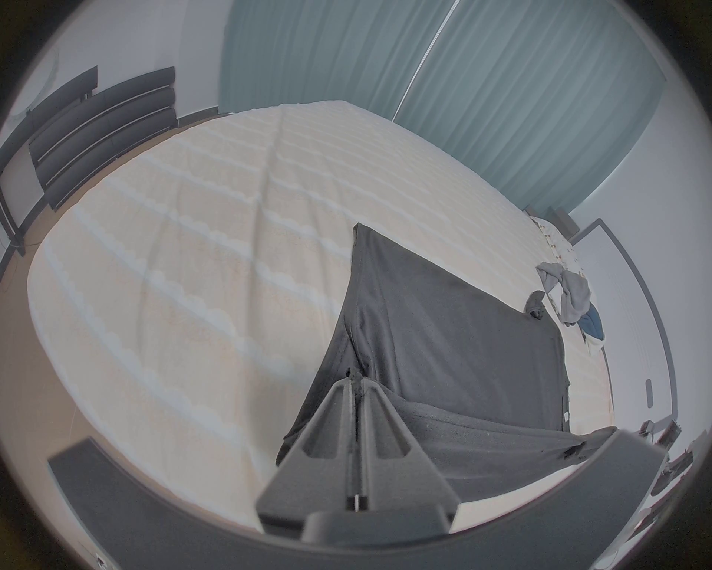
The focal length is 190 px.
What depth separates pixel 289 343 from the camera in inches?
6.46

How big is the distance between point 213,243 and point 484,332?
0.377 meters

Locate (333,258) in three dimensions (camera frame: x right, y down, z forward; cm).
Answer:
(-2.5, -3.1, 23.1)

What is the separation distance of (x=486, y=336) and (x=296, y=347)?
26.4cm

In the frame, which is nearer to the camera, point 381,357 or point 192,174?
point 381,357

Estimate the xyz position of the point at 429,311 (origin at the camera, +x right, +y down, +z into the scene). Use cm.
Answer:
(9.5, 3.3, 23.5)

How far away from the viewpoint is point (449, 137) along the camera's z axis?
1.077m

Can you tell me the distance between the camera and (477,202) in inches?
23.45

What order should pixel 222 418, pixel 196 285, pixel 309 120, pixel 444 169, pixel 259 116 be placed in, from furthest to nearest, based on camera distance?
pixel 444 169
pixel 309 120
pixel 259 116
pixel 196 285
pixel 222 418

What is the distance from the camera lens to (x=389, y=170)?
0.429 meters

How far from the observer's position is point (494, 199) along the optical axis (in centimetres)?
76.7

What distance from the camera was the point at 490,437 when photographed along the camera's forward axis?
15.8 cm

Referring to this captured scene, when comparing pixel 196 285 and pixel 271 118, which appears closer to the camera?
pixel 196 285

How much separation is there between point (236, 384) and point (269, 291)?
9.1 cm

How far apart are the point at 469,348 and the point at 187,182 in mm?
470

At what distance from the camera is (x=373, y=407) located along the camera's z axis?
0.216 feet

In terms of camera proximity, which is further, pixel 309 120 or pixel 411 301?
pixel 309 120

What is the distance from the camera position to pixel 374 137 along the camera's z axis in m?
0.559

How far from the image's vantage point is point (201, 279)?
159 mm

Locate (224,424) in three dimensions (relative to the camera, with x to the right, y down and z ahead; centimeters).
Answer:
(-10.0, 10.7, 10.9)

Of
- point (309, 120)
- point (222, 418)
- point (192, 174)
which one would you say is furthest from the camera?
point (309, 120)

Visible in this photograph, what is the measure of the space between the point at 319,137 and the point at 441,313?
0.501 meters

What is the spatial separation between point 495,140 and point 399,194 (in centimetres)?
138.1
